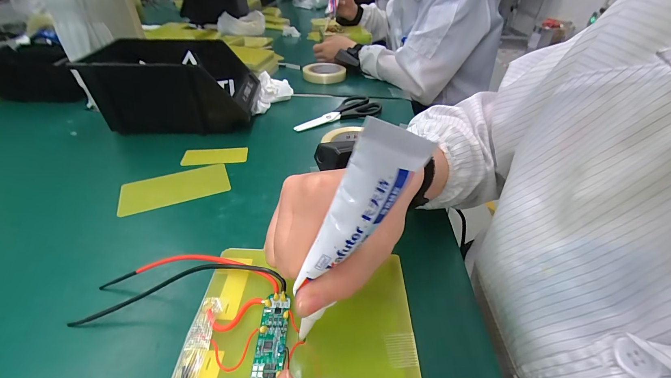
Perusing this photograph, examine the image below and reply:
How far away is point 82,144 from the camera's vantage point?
1.561 feet

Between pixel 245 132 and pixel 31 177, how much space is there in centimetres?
31.2

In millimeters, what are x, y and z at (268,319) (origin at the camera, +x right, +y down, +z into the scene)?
(-44, 86, 191)

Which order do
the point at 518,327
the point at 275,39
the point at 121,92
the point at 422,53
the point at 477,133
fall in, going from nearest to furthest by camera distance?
1. the point at 518,327
2. the point at 477,133
3. the point at 121,92
4. the point at 422,53
5. the point at 275,39

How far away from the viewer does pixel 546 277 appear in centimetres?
20.7

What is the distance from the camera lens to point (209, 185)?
0.40m

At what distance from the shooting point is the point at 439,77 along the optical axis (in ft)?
2.25

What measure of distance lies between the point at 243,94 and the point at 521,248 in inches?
18.26

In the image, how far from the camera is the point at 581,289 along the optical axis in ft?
0.62

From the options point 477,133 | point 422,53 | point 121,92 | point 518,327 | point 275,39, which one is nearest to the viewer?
point 518,327

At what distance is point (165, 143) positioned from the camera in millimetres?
479

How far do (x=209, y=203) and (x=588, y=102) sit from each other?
1.307 ft

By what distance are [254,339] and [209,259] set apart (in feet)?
0.26

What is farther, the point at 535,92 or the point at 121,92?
the point at 121,92

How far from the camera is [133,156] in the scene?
45.3 centimetres

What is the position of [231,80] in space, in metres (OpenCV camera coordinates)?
(-0.190, -0.198, 0.533)

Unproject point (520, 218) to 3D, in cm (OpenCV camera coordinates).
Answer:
(15.1, 2.4, 23.9)

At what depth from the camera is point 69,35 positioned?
1.546 ft

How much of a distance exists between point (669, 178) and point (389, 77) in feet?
2.01

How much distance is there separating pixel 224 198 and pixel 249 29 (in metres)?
0.90

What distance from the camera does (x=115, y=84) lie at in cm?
43.3

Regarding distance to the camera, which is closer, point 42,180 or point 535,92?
point 535,92
